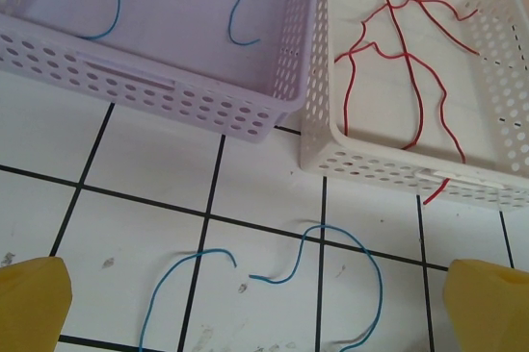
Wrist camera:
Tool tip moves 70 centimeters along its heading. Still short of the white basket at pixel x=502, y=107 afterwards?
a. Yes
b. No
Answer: b. No
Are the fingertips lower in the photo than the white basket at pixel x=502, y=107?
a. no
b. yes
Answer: b. yes
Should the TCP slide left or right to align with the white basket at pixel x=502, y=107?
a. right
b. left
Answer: a. right
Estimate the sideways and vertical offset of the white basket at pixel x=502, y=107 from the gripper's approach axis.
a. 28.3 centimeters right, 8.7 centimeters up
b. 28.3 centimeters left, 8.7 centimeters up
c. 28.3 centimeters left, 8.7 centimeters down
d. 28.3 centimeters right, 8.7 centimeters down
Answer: d. 28.3 centimeters right, 8.7 centimeters down
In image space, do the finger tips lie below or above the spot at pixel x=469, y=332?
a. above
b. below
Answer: a. above
